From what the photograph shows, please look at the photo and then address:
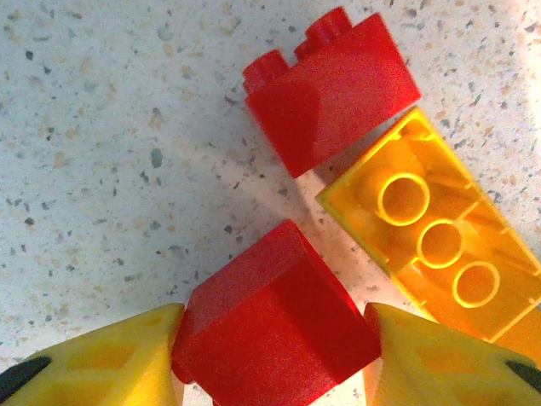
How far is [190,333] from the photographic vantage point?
7.7 cm

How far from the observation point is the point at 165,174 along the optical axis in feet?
0.315

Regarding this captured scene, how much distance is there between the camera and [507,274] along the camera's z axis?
3.56 inches

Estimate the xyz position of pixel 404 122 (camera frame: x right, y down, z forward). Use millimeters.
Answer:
(31, -19, 76)

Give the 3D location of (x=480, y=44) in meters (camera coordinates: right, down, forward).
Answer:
(0.062, -0.047, 0.097)

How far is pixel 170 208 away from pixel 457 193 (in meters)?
0.079

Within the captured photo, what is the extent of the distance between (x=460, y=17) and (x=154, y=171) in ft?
0.325

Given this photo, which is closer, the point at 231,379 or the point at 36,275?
the point at 231,379

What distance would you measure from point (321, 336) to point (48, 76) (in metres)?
0.097

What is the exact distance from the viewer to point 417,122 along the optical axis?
3.05 inches

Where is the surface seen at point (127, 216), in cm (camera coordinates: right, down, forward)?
(-4.2, 0.4, 9.7)

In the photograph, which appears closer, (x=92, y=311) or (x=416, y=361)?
(x=416, y=361)

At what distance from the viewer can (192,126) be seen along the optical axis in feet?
0.309

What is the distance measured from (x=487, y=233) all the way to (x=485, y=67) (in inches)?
1.96

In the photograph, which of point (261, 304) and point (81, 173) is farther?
point (81, 173)

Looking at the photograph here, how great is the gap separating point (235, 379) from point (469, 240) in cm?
7.5

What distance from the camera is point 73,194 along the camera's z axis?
0.310 feet

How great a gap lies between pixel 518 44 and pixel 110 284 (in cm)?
14.3

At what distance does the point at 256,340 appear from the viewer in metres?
0.075

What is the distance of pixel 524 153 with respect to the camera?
105 millimetres

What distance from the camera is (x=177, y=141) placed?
0.094 m
